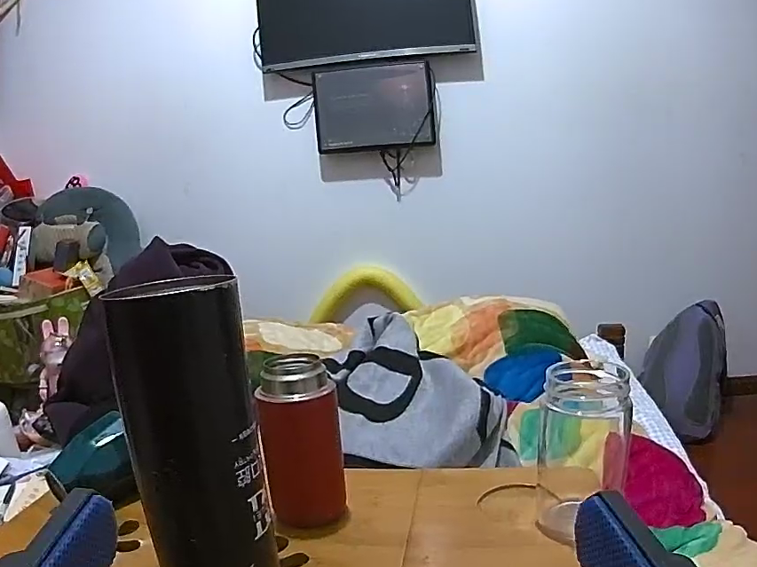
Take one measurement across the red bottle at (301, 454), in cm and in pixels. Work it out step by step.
Real span ~ 13.2 cm
Endpoints: (291, 354), (309, 527)
Span in the image = sqrt((309 - 291)**2 + (527 - 354)**2) = 174 px
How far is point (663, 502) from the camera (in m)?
0.518
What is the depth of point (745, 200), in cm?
155.3
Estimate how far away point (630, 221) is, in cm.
167.9
